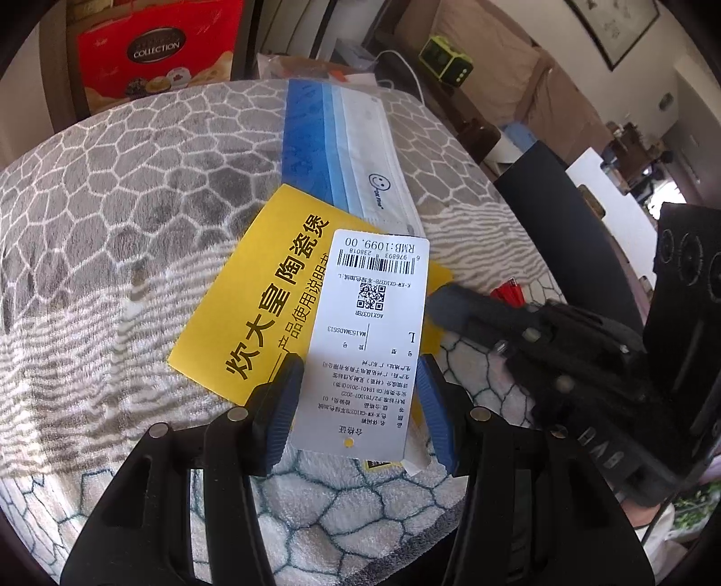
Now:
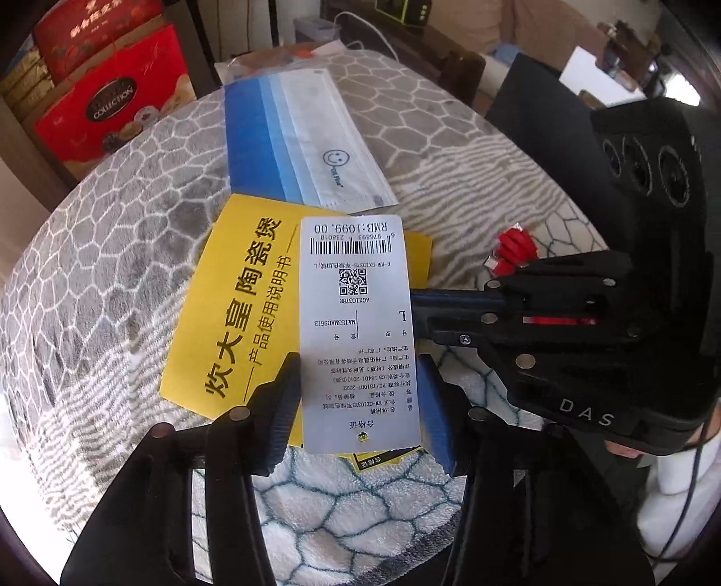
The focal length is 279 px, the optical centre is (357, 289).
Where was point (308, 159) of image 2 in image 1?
[356, 175]
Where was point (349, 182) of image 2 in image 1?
[388, 206]
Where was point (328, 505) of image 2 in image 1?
[327, 499]
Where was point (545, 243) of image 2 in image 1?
[526, 302]
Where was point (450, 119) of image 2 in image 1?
[469, 180]
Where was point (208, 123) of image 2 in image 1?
[263, 106]
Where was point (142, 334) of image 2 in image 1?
[150, 283]
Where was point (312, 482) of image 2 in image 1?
[315, 473]
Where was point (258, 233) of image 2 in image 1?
[306, 227]
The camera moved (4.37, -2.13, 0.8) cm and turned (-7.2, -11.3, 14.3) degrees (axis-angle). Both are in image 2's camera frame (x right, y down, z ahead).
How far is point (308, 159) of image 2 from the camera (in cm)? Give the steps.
In image 1: (356, 175)
Lens distortion: too large to triangulate
Depth ≈ 16.7 cm
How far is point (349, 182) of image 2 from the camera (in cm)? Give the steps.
In image 1: (388, 206)
Lens distortion: small
Corrected for the turn = (388, 206) rotated by (7.2, 11.3, -14.3) degrees = (420, 150)
Shift in x = 420 - 349 = 71 px
Pixels from centre = 420 - 357 = 63 px
Depth = (focal length * move right - pixels from centre * move ahead) / shift = (279 * 4.37 - 63 * 0.8) / 71 = (1219.23 - 50.4) / 71 = 1168.83 / 71 = 16.5 cm
